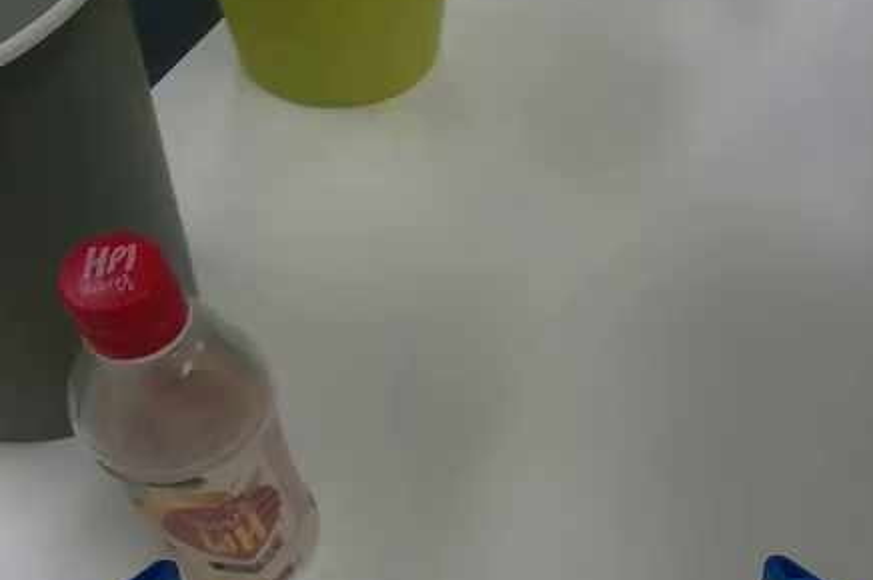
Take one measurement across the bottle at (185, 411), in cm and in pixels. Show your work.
Actual size ≈ 6.2 cm
Endpoints: (110, 475), (256, 353)
Apparent size = √((256 − 110)² + (475 − 353)²) = 190 px
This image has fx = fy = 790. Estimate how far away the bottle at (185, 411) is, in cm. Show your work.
Distance from the camera = focal length × actual size / apparent size = 790 × 6.2 / 190 = 25.8 cm
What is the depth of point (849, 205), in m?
0.545
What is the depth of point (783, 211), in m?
0.539
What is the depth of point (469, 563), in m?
0.391
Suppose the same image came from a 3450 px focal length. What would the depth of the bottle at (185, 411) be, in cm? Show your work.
Distance from the camera = focal length × actual size / apparent size = 3450 × 6.2 / 190 = 112.6 cm
